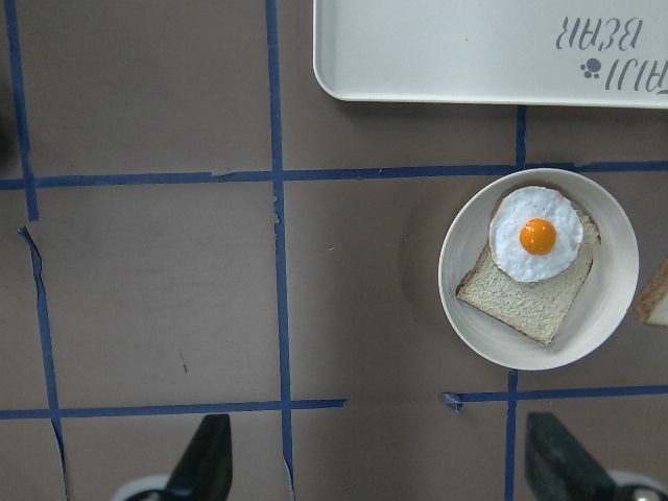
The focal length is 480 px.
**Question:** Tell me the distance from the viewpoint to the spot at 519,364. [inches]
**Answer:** The estimated depth of the spot at 519,364 from the camera is 19.1 inches.

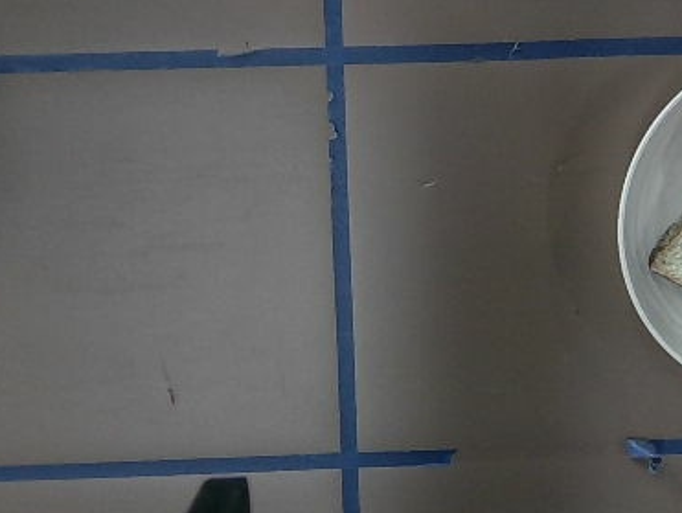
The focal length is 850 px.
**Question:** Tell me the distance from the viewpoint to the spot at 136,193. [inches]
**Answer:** The estimated depth of the spot at 136,193 from the camera is 19.7 inches.

